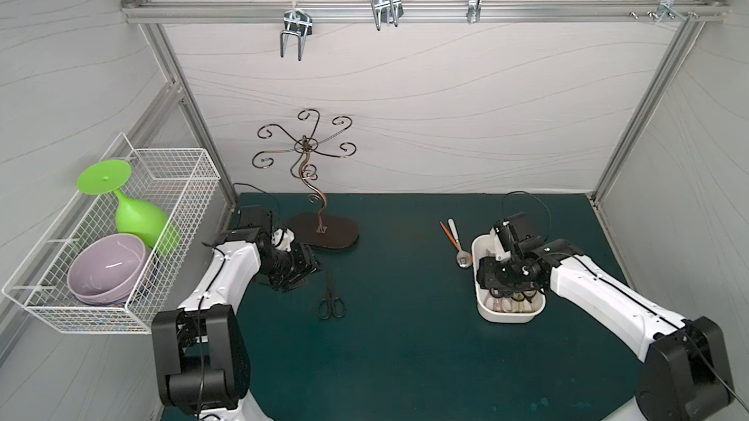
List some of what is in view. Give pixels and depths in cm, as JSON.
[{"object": "metal spoon white handle", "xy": [464, 258], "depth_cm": 108.1}, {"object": "right end metal hook", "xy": [667, 2], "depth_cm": 77.5}, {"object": "green plastic goblet", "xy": [135, 219], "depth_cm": 64.7}, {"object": "double prong metal hook", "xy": [299, 22], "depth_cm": 79.9}, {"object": "white wire basket", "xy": [118, 258], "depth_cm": 64.5}, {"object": "small flat metal hook", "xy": [473, 12], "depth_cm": 79.0}]
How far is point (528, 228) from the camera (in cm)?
69.6
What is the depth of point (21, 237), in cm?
57.6
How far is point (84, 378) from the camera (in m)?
0.683
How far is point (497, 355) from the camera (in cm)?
92.5
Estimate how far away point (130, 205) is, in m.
0.635
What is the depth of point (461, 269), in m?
1.068
